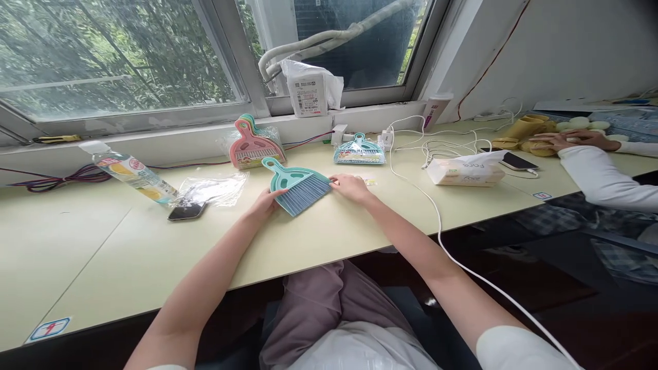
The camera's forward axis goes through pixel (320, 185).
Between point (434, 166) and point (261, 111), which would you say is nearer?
point (434, 166)

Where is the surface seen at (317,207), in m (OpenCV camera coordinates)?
(-0.007, 0.073, 0.416)

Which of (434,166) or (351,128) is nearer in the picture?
(434,166)

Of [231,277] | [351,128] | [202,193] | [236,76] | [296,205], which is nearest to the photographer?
[231,277]

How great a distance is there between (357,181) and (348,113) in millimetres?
451

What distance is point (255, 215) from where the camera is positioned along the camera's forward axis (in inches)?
13.46

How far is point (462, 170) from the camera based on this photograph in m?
0.42

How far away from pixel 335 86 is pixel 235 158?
1.489ft

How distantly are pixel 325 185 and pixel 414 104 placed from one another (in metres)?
0.66

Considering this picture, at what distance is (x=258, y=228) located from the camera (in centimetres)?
35.6

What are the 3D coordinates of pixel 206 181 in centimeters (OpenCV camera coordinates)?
(-34.5, -1.8, 49.6)

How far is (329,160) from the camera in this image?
1.973 ft

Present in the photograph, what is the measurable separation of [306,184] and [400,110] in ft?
2.08

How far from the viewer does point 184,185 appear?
0.49m

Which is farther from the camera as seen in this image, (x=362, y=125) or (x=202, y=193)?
(x=362, y=125)

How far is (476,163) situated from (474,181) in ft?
0.21

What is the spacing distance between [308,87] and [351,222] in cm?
57.6

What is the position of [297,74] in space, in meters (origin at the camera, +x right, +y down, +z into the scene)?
(-0.069, -0.451, 0.498)

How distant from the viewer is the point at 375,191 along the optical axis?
445 millimetres

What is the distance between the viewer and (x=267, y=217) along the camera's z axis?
38.6 cm

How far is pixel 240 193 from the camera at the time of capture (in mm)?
456

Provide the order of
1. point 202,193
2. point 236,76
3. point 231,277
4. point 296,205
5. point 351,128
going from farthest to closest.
point 351,128 > point 236,76 > point 202,193 > point 296,205 > point 231,277

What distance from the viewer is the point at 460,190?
43.5 cm
